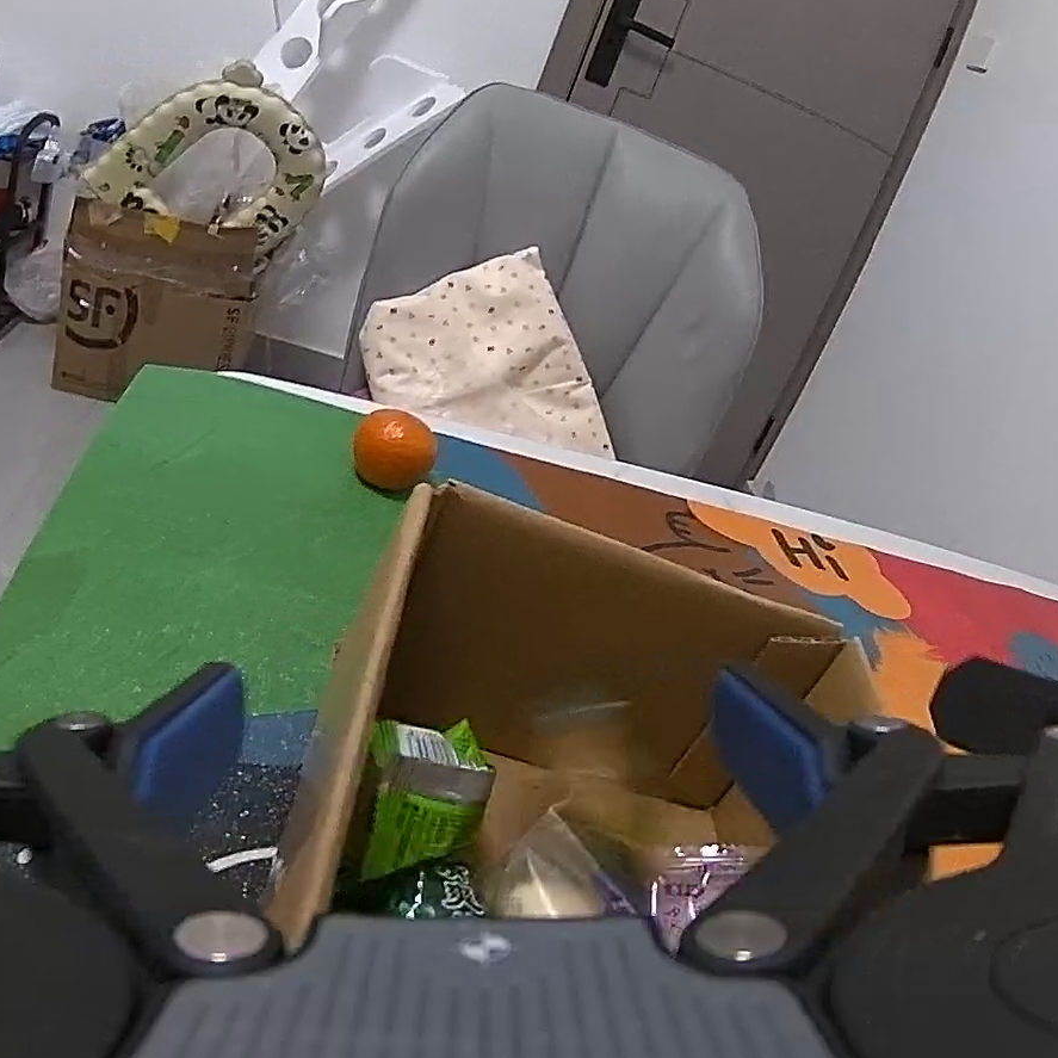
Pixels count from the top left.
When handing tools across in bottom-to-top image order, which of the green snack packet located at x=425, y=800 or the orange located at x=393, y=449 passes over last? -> The orange
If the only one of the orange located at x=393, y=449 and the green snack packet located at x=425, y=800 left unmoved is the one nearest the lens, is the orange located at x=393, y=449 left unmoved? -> No
